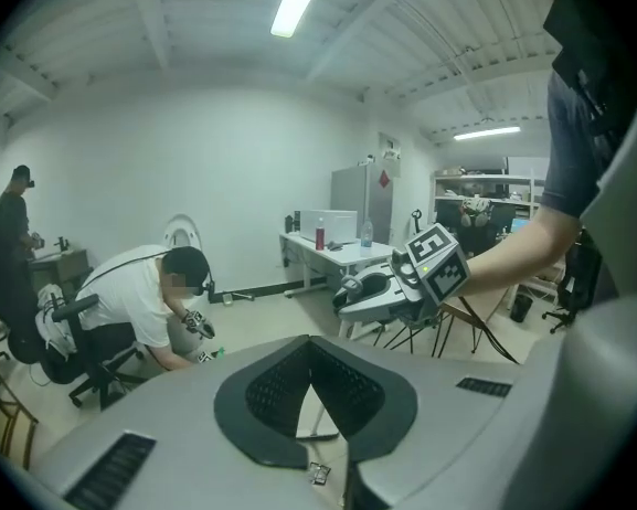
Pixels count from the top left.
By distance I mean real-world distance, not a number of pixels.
Please give distance of pixel (385, 329) from pixel (399, 238). Round it. -> roughly 1.7 meters
Let me know the depth of pixel (385, 329). Round it. -> It's about 1.4 meters away.
closest to cam between pixel (308, 314) and pixel (197, 350)? -> I'd say pixel (197, 350).
Give the depth of pixel (399, 238) relative to the camera. Round it. -> 2.7 meters from the camera.
